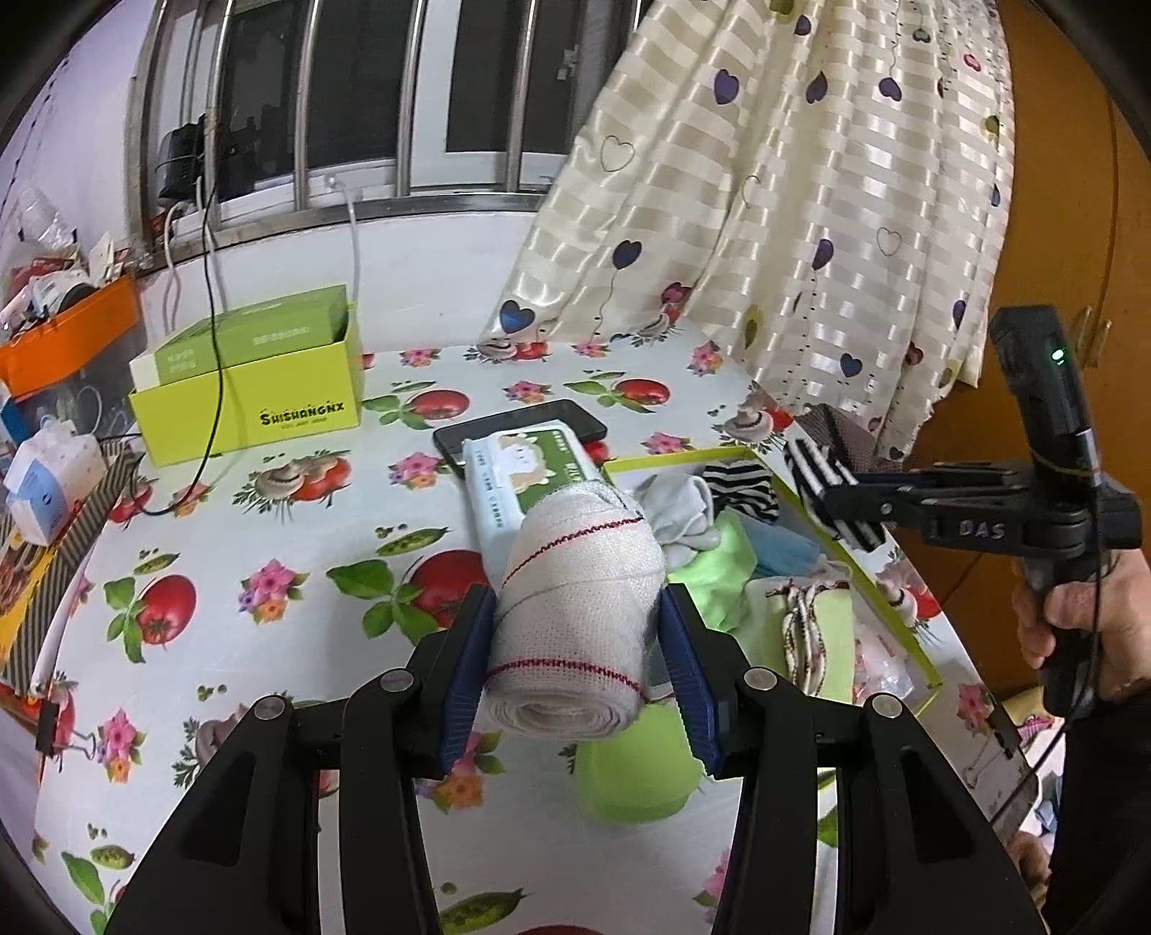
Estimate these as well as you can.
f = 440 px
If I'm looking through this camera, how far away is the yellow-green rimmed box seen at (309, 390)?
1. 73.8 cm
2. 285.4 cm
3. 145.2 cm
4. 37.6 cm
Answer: 4
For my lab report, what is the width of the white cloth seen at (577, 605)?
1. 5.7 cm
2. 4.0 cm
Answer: 2
